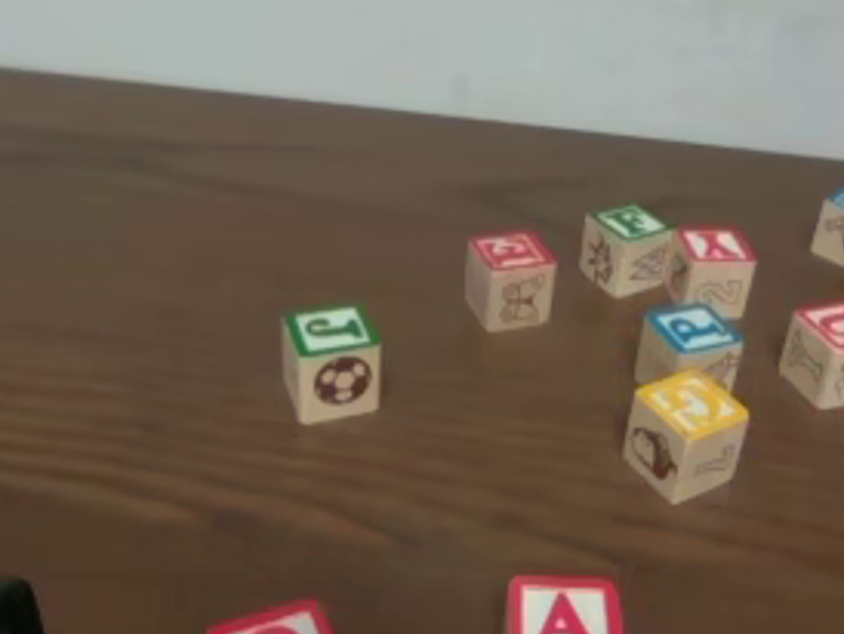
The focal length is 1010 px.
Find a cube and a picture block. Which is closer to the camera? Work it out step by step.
Cube: at (688, 420), depth: about 34.3 cm
Picture block: at (509, 263), depth: about 41.8 cm
Depths: 34.3 < 41.8
Closer: cube
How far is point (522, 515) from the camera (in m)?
0.339
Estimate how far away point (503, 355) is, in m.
0.416
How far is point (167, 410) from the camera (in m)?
0.367
